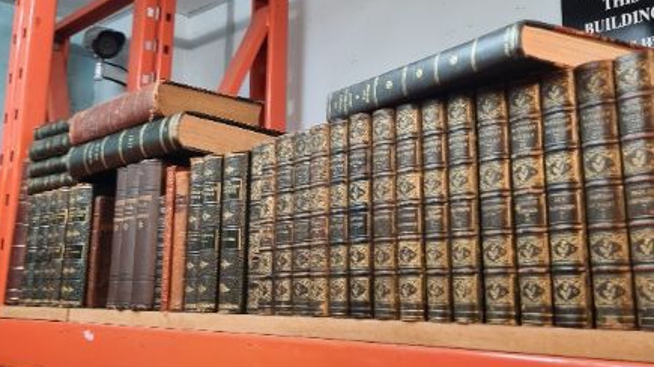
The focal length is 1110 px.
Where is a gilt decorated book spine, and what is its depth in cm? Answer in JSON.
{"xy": [605, 196], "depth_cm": 82.2}
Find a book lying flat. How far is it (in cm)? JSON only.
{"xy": [475, 65], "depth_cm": 88.7}
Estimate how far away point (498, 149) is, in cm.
88.7
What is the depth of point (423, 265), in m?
0.917
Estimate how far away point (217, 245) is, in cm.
112.2
